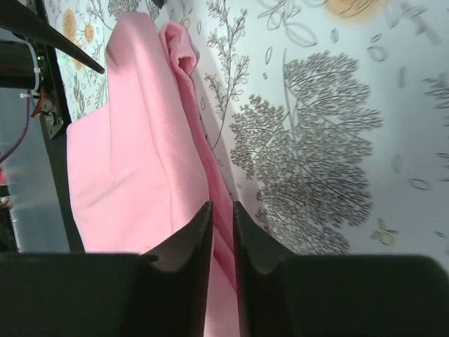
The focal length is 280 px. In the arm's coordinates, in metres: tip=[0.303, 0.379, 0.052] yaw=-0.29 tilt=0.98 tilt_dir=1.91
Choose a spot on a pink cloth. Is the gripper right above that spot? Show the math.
Pink cloth: pixel (144, 171)
Spot straight below the gripper: (257, 196)
Gap right in the image: about -0.081 m
Gap up in the image: about 0.011 m
Image right, in the arm's axes = (cos(yaw), sin(yaw)) = (cos(-0.29), sin(-0.29)) = (0.958, -0.286)
Image up, in the arm's axes = (-sin(yaw), cos(yaw)) = (0.286, 0.958)
Move = gap right * image right + gap up * image up = -0.081 * (0.958, -0.286) + 0.011 * (0.286, 0.958) = (-0.074, 0.034) m
Goal = tip + move = (0.303, 0.379) + (-0.074, 0.034) = (0.229, 0.413) m
Distance to move = sqrt((-0.074)^2 + 0.034^2) = 0.081 m
Lined up (within 0.02 m)? 0.081 >= 0.02, so no
